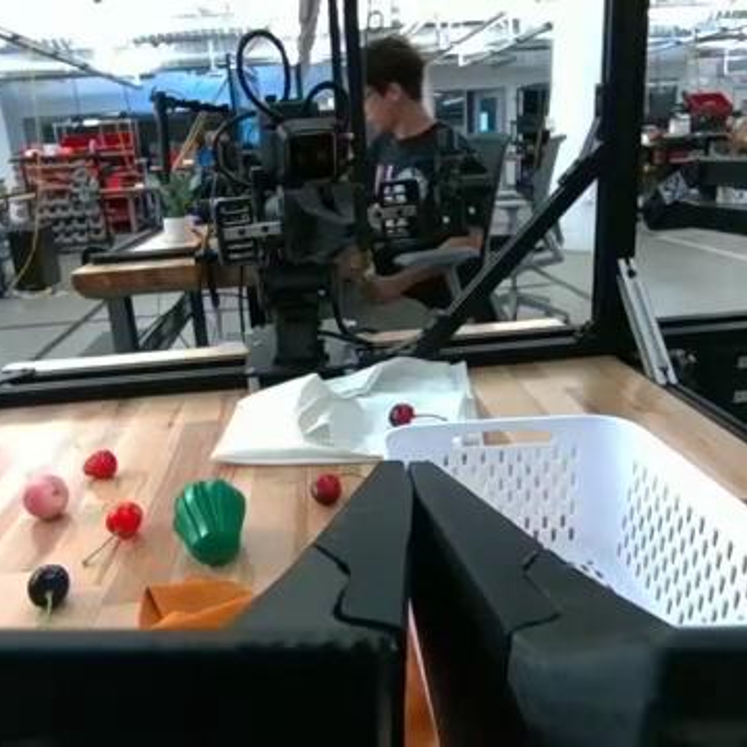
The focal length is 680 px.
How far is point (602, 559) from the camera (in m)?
0.399
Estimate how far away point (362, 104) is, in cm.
63.8
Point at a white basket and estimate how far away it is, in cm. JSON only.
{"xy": [596, 488], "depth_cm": 40.1}
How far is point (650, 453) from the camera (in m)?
0.361
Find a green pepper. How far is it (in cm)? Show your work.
Pixel: (210, 501)
Edge pixels: (209, 480), (209, 565)
Span in pixels = 565 − 480 = 85 px
Real span ≈ 5.4 cm
Depth = focal length × real span / span in pixels = 680 × 5.4 / 85 = 43.2 cm
